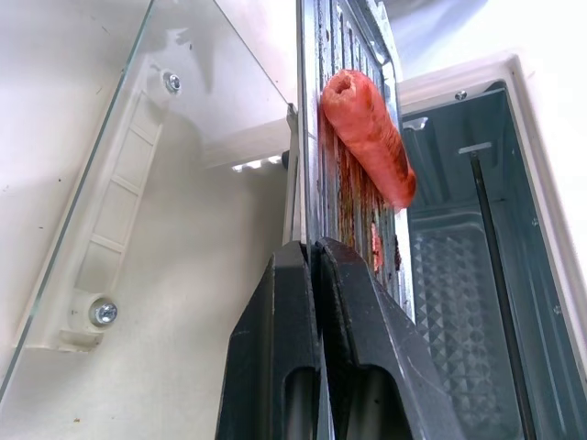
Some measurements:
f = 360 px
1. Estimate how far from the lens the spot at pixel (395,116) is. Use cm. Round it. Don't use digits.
Twenty-one centimetres.
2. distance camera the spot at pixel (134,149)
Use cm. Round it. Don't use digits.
Nineteen centimetres.
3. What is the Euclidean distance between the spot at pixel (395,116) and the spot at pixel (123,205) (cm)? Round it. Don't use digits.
Sixteen centimetres.
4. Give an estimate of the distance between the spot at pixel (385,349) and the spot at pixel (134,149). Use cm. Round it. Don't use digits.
Seventeen centimetres.
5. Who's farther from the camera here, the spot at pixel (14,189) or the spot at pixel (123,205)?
The spot at pixel (123,205).
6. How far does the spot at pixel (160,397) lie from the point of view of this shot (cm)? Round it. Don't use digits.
Eighteen centimetres.
